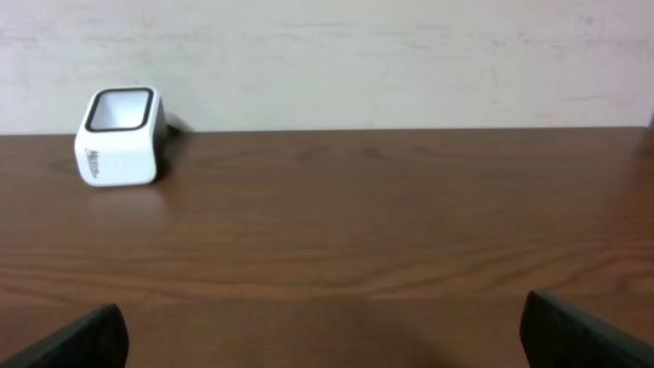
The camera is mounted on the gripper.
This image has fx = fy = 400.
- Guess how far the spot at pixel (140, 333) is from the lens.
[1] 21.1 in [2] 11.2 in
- 2
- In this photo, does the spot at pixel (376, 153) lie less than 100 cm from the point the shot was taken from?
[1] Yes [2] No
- 1
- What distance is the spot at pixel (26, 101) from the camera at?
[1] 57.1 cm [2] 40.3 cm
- 1
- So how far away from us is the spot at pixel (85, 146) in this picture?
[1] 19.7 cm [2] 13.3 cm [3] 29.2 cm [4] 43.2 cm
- 4
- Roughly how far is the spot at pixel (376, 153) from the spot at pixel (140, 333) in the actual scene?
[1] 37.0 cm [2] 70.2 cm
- 1
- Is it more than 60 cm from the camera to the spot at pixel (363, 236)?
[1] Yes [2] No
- 2
